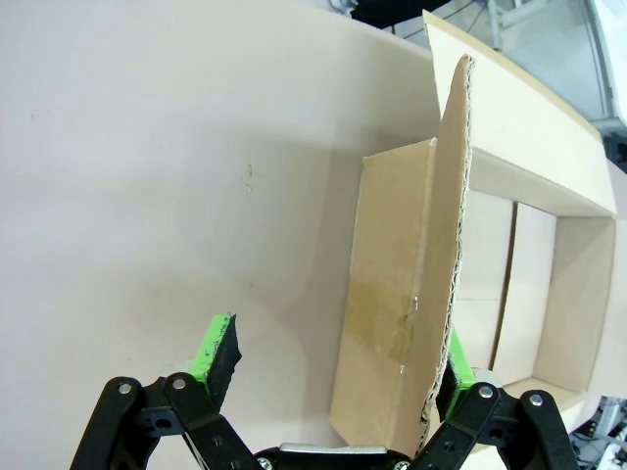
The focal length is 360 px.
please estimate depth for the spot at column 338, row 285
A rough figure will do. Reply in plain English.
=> Approximately 32 cm.
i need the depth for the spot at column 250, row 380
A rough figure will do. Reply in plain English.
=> Estimated at 29 cm.
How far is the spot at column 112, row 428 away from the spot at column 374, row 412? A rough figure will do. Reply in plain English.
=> ~22 cm
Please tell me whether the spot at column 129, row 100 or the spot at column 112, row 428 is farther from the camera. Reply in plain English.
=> The spot at column 129, row 100 lies farther out.
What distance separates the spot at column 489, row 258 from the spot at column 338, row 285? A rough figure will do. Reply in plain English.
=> approx 19 cm
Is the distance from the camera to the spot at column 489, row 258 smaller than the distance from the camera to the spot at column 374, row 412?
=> No.
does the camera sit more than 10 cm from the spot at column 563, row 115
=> Yes.
